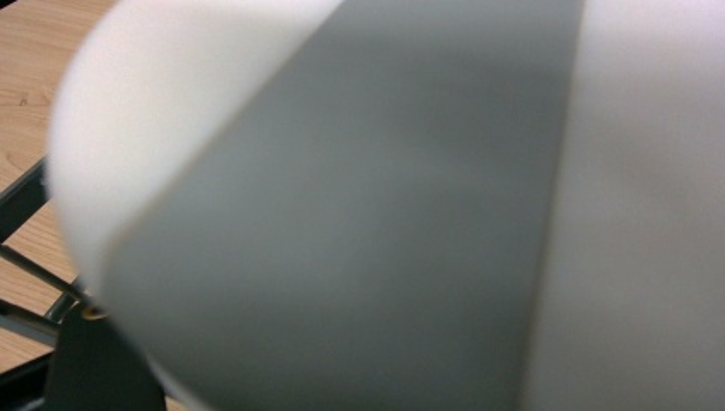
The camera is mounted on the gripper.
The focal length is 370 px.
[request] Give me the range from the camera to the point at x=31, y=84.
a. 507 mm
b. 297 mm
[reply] b. 297 mm
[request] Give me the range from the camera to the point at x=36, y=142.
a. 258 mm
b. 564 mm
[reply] a. 258 mm
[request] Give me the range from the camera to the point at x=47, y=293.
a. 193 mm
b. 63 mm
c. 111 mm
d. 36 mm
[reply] a. 193 mm
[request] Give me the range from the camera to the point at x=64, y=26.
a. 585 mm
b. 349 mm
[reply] b. 349 mm
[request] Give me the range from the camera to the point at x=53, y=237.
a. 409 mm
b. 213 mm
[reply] b. 213 mm
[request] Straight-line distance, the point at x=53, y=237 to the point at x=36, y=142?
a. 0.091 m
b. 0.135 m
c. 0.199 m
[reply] a. 0.091 m
